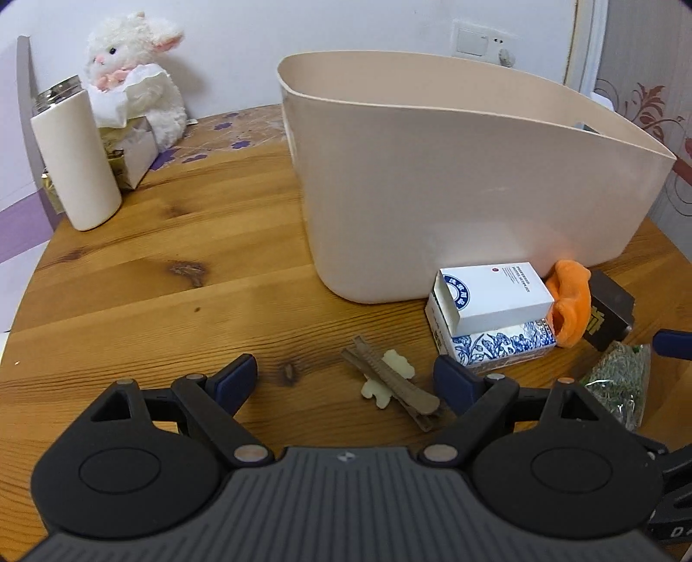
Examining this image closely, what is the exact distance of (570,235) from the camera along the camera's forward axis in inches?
6.36

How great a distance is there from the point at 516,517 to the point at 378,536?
24mm

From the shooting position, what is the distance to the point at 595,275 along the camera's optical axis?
16.8 centimetres

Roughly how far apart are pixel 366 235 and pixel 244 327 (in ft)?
0.30

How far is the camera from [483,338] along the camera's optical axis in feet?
0.49

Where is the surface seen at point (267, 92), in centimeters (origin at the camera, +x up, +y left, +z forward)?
(33.3, 14.0, 48.6)

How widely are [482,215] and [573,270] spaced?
0.09 m

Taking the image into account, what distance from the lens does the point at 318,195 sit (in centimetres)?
13.6

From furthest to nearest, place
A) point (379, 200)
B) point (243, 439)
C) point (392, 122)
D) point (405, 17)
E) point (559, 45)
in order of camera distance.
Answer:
1. point (559, 45)
2. point (405, 17)
3. point (379, 200)
4. point (392, 122)
5. point (243, 439)

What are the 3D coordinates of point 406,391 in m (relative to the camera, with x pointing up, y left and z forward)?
(-0.052, -0.028, 0.147)

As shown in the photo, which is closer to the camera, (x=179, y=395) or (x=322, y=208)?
(x=179, y=395)

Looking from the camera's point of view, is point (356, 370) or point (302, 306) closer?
point (356, 370)

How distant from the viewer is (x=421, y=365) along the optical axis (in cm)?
16.5

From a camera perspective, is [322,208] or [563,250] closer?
[322,208]

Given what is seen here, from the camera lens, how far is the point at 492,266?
0.16 metres

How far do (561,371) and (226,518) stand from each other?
0.19m

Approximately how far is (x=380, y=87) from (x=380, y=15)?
13.43 inches

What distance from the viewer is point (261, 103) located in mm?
498

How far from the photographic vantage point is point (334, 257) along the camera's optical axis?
0.16 m

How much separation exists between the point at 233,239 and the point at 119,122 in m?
0.24

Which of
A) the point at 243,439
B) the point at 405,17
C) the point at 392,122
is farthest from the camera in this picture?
the point at 405,17

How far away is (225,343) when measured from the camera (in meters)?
0.17

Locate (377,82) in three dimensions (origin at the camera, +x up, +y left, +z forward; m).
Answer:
(0.186, -0.028, 0.258)
